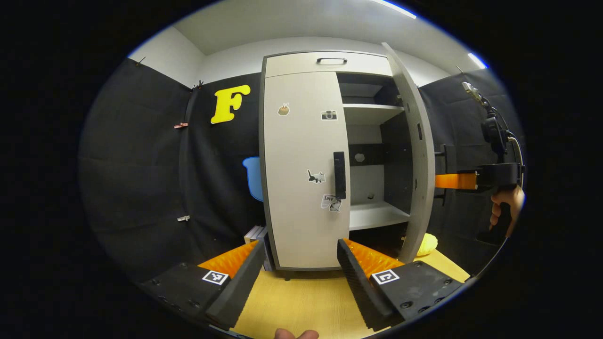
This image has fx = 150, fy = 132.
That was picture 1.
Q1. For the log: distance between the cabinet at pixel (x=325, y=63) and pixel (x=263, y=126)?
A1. about 35.6 centimeters

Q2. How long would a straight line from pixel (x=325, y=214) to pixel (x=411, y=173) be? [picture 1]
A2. about 34.9 centimeters

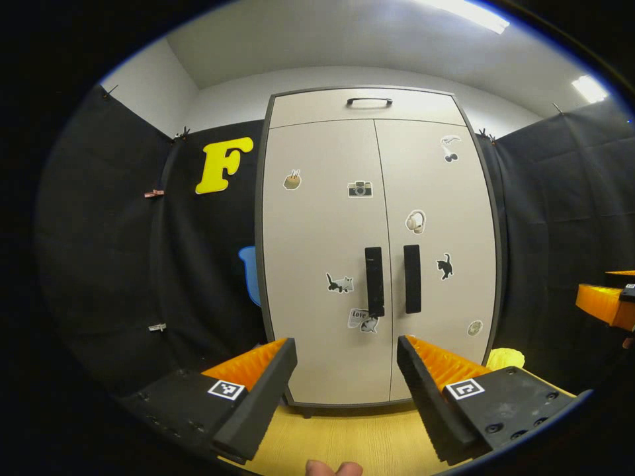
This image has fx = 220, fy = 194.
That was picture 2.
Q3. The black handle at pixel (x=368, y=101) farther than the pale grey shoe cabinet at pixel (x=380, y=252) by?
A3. about 6.4 centimeters

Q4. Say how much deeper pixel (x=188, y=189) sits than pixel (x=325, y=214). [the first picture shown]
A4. about 36.2 centimeters

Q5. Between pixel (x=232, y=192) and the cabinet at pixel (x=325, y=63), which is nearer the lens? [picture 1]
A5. the cabinet at pixel (x=325, y=63)

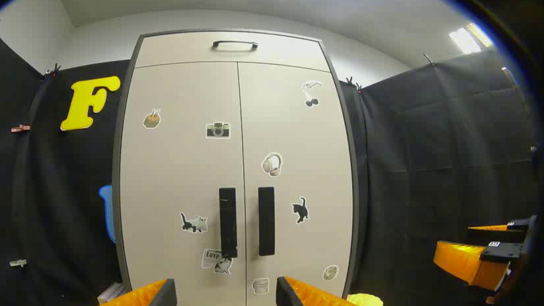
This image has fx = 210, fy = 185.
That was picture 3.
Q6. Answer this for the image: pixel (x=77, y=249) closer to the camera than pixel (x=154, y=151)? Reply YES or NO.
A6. NO

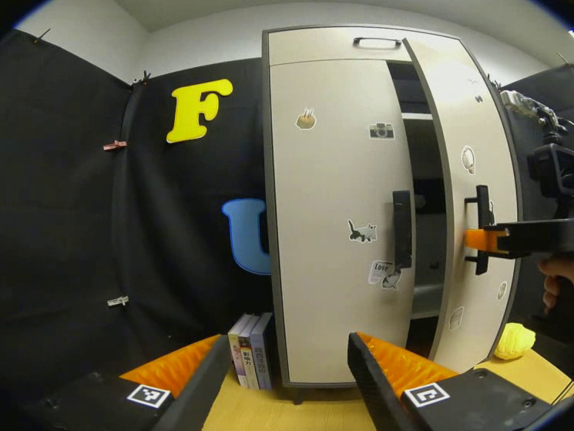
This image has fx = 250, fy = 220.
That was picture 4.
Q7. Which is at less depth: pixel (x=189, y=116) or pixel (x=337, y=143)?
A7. pixel (x=337, y=143)

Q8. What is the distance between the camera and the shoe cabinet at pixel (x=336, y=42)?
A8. about 42.0 centimeters

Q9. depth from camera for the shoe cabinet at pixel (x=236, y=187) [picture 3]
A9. about 39.6 centimeters

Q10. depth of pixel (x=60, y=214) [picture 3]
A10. about 50.0 centimeters

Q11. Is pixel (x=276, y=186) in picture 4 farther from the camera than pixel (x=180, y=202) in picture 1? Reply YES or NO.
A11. NO

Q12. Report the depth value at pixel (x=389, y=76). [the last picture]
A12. about 40.6 centimeters

